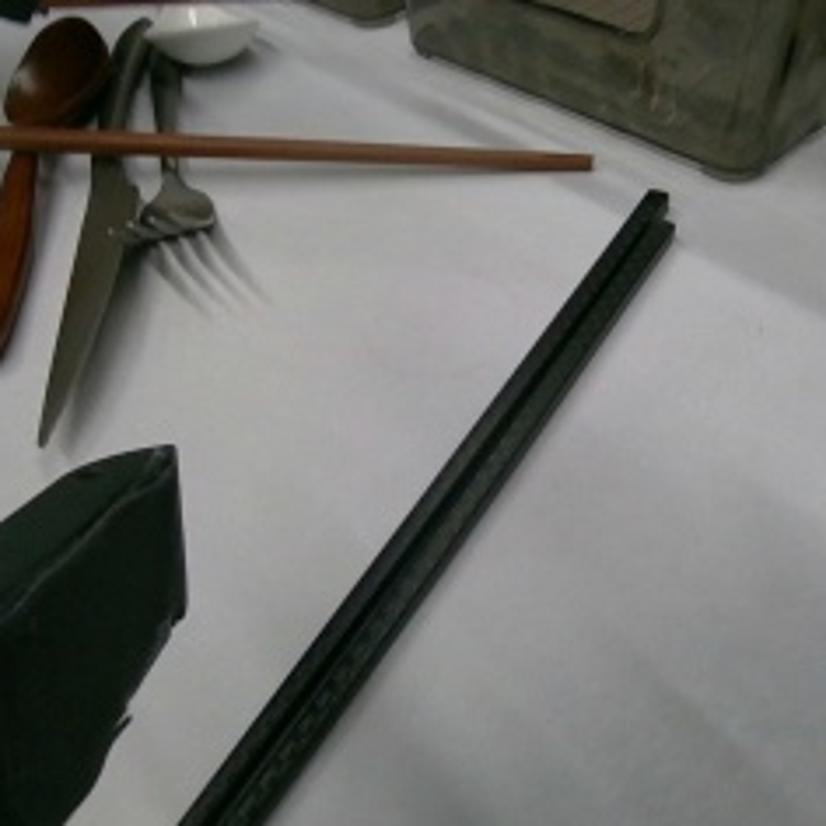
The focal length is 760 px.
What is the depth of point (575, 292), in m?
0.186
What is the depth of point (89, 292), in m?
0.200
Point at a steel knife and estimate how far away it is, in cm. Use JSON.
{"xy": [110, 194], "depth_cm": 23.4}
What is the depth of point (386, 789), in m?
0.121
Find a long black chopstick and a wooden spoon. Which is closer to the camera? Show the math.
Long black chopstick: at (281, 743), depth ≈ 12.5 cm
Wooden spoon: at (57, 78), depth ≈ 27.4 cm
Compare the depths: 12.5 < 27.4
Answer: long black chopstick
